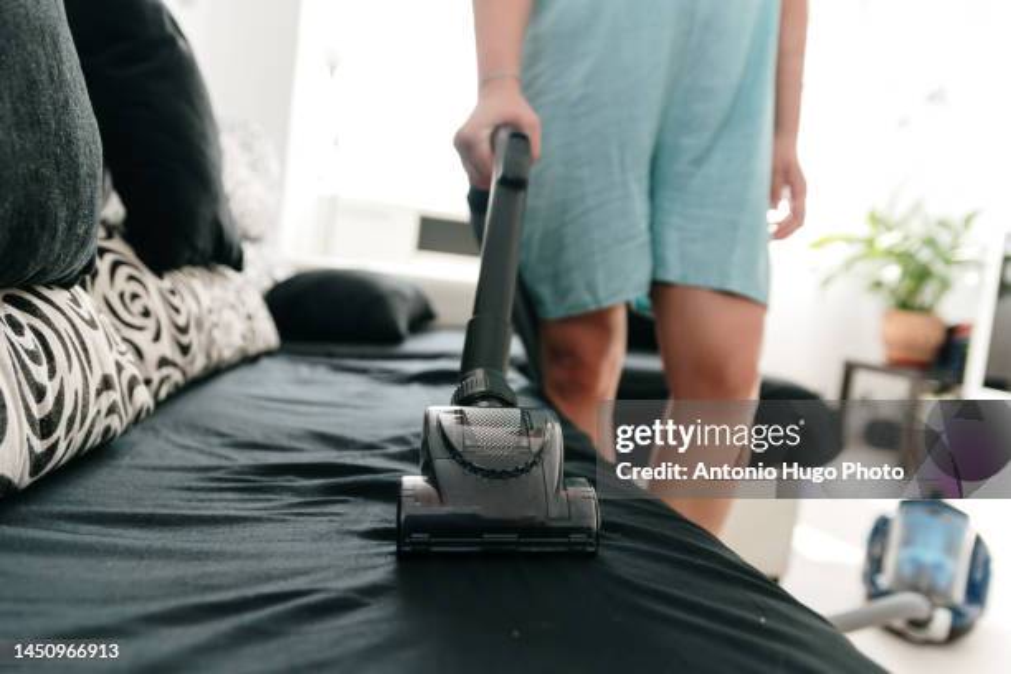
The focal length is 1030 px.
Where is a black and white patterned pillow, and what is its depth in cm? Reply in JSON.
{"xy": [179, 314], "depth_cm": 134.9}
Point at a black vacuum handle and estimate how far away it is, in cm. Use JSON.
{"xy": [496, 271], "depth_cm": 103.8}
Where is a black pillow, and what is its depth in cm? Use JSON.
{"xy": [347, 308], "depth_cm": 213.4}
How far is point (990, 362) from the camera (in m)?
2.647
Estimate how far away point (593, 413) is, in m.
1.422
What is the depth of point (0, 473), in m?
0.833
